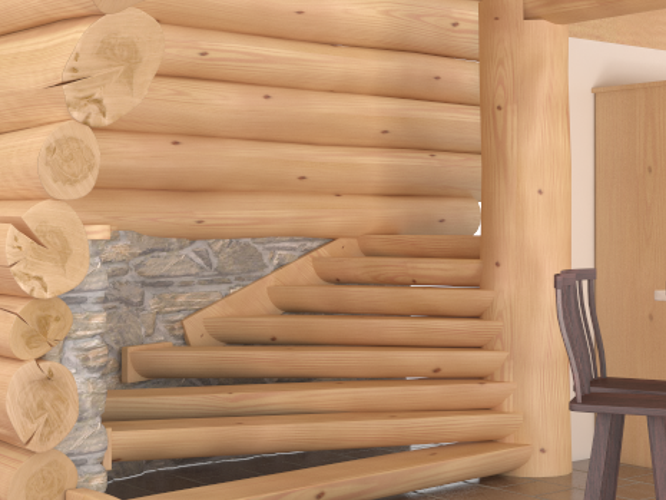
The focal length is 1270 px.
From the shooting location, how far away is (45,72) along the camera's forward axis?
561 centimetres

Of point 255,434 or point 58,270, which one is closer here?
point 58,270

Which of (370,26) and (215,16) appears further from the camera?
(370,26)

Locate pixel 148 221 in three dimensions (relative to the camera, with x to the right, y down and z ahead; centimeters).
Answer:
(-112, -17, 762)

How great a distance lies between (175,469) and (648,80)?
13.5 ft

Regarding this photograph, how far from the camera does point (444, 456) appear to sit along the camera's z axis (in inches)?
288

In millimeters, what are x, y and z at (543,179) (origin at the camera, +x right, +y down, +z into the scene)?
(1273, -428, 7820)

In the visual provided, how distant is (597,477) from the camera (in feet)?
15.6

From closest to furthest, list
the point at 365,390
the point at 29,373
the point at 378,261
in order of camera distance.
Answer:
the point at 29,373 → the point at 365,390 → the point at 378,261

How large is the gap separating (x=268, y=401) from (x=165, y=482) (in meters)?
0.82

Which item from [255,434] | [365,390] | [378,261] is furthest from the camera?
[378,261]

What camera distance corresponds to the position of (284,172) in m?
8.23

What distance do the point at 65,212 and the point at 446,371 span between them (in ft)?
9.53

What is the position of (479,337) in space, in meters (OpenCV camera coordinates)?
(0.89, 0.53, 7.87)

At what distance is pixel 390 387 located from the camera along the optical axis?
750 cm

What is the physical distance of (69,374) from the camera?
584 centimetres

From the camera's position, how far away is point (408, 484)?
7.00 m

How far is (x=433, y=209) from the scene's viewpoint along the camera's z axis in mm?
9124

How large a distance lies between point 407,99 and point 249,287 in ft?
6.22

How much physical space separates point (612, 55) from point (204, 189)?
9.38 ft

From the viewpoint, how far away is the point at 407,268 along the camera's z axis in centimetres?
821

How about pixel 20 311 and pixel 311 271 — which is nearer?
pixel 20 311

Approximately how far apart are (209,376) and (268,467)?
756mm
